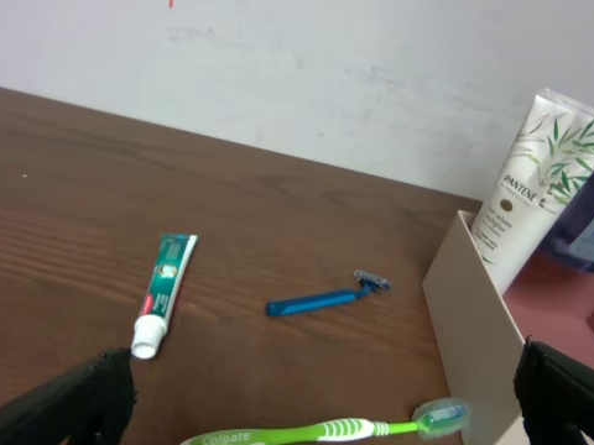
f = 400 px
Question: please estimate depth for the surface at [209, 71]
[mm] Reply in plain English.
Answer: That's 560 millimeters.

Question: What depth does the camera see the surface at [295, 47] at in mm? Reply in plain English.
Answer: 536 millimeters or so.

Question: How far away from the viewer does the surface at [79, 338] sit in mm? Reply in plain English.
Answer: Roughly 280 millimeters.

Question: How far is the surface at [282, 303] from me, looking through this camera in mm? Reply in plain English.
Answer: Looks like 335 millimeters.

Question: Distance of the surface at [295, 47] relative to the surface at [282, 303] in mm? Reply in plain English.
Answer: Roughly 361 millimeters.

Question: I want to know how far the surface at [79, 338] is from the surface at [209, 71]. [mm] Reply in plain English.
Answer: About 403 millimeters.

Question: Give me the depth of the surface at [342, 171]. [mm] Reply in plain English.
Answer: It's roughly 613 millimeters from the lens.

